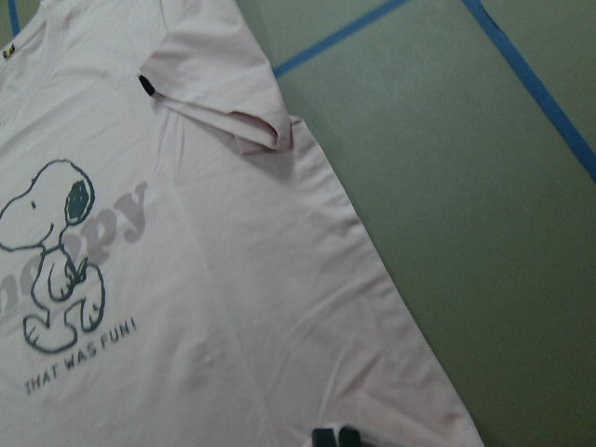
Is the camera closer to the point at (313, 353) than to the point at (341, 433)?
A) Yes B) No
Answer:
B
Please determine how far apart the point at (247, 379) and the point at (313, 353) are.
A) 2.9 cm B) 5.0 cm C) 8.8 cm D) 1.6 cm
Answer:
B
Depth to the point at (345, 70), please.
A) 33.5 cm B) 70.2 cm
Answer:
A
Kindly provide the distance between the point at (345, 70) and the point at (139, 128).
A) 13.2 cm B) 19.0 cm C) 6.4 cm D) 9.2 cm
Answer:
B
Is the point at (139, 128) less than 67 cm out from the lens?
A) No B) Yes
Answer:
B
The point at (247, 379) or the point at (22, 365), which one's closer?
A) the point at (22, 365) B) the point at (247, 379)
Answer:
B
